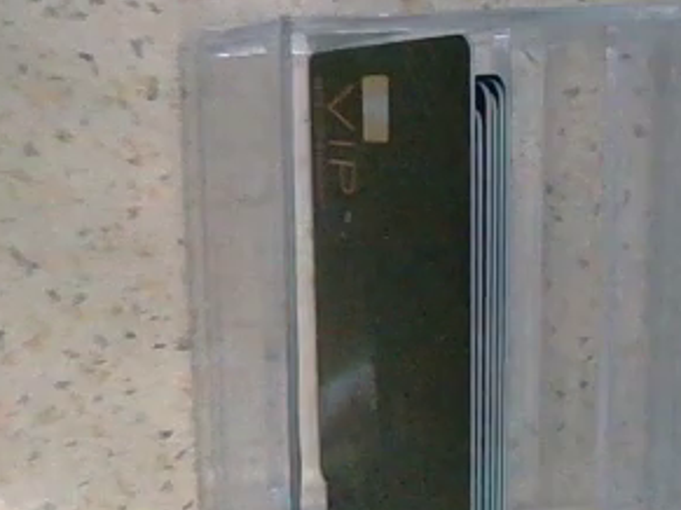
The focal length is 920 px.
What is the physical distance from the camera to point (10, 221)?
18.2cm

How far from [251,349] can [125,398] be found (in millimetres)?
28

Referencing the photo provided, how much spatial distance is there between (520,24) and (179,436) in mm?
109

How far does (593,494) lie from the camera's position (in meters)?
0.201

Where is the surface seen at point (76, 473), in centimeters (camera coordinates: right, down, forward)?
(-5.6, 4.6, 19.2)

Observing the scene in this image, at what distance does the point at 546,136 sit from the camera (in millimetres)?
187

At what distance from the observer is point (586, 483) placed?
0.200m

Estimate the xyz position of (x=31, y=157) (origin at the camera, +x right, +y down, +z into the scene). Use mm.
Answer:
(-62, -19, 180)

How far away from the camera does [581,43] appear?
184 millimetres

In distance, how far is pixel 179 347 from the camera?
0.619ft

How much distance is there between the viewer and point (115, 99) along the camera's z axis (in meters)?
0.179

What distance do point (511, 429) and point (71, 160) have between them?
0.107 m

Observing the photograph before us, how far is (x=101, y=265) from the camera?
185 mm

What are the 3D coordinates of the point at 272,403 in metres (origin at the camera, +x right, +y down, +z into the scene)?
(-0.014, 0.031, 0.192)

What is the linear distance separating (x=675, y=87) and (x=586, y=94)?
0.059 ft

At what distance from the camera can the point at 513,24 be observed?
0.182 m

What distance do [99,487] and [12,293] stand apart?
0.148 ft

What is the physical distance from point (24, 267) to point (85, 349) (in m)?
0.021
